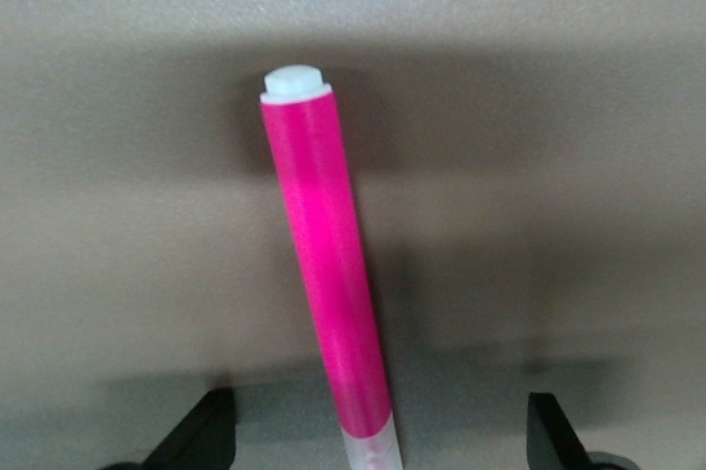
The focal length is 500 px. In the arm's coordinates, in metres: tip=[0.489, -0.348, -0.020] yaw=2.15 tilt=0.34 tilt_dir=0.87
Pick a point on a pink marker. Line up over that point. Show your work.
Pink marker: at (329, 312)
Going straight down, the gripper lands at: (382, 404)
Gap right in the image ≈ -0.012 m
Gap up in the image ≈ 0.052 m
Image right, in the arm's axes = (cos(yaw), sin(yaw)) = (cos(2.15), sin(2.15)) = (-0.547, 0.837)
Image up, in the arm's axes = (-sin(yaw), cos(yaw)) = (-0.837, -0.547)
Move = gap right · image right + gap up · image up = -0.012 · (-0.547, 0.837) + 0.052 · (-0.837, -0.547) = (-0.037, -0.038) m
Goal = tip + move = (0.489, -0.348) + (-0.037, -0.038) = (0.452, -0.386) m
Distance to move = √((-0.037)² + (-0.038)²) = 0.053 m
Already lined up (within 0.02 m)? 0.053 ≥ 0.02, so no
